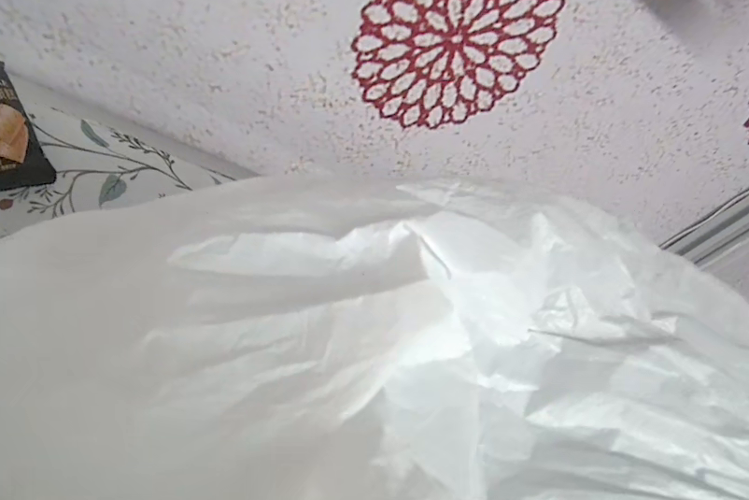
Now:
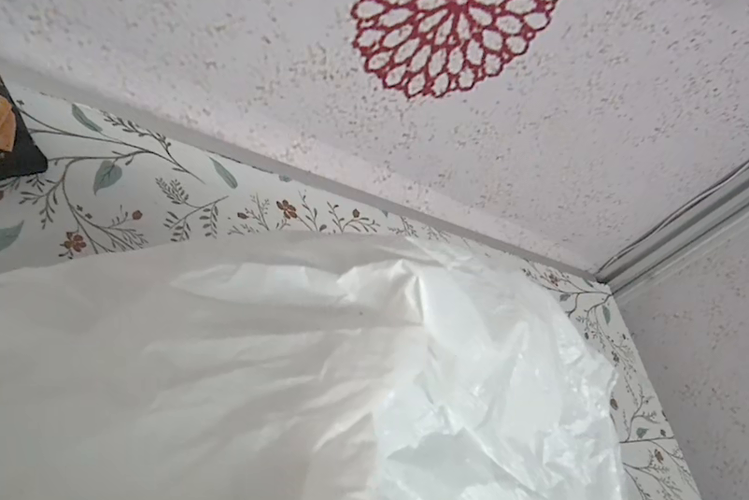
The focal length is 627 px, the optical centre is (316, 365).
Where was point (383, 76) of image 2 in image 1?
[380, 106]
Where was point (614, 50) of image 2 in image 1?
[601, 91]
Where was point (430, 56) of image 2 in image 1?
[425, 89]
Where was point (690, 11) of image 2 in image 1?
[672, 59]
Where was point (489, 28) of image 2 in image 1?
[482, 66]
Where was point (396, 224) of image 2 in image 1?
hidden
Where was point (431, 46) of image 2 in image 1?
[427, 80]
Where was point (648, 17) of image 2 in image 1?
[633, 62]
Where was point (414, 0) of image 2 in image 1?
[411, 37]
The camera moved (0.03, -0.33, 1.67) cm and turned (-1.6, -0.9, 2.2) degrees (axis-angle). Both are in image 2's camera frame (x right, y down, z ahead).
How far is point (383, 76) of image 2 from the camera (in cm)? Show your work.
Match in image 1: (380, 106)
Lens distortion: small, but non-square pixels can throw off triangulation
Depth ≈ 53.8 cm
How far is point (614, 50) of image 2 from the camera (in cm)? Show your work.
Match in image 1: (601, 91)
Lens distortion: small, but non-square pixels can throw off triangulation
Depth ≈ 56.1 cm
